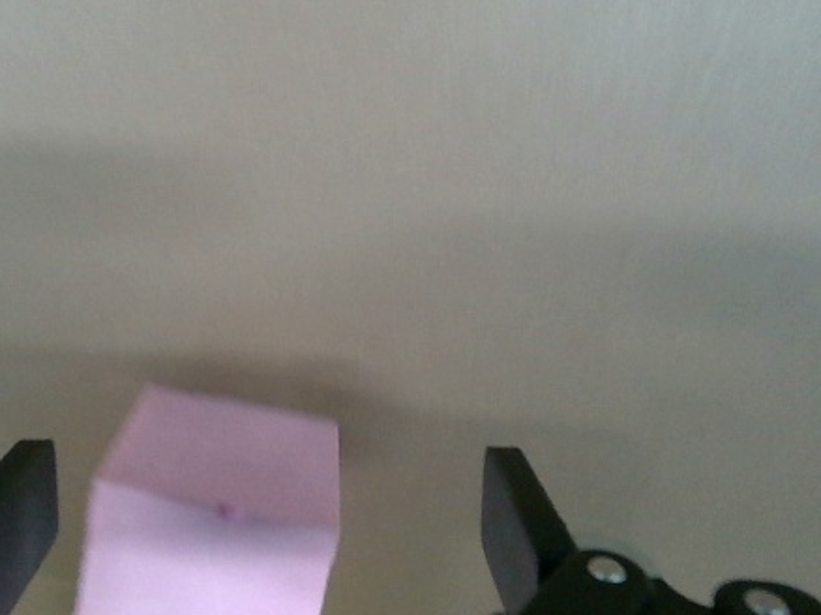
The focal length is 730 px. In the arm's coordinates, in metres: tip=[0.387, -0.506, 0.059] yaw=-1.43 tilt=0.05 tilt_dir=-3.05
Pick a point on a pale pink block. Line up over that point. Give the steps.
Pale pink block: at (214, 524)
Where the gripper would land: (284, 380)
Offset right in the image ≈ -0.014 m
Offset up in the image ≈ -0.013 m
Image right, in the arm's axes = (cos(yaw), sin(yaw)) = (cos(-1.43), sin(-1.43)) = (0.140, -0.990)
Image up, in the arm's axes = (-sin(yaw), cos(yaw)) = (0.990, 0.140)
Move = offset right * image right + offset up * image up = -0.014 * (0.140, -0.990) + (-0.013) * (0.990, 0.140) = (-0.015, 0.012) m
Goal = tip + move = (0.387, -0.506) + (-0.015, 0.012) = (0.372, -0.494) m
Length of the move = sqrt((-0.015)^2 + 0.012^2) = 0.019 m
Lined up before moving (within 0.02 m)? 0.019 < 0.02, so yes
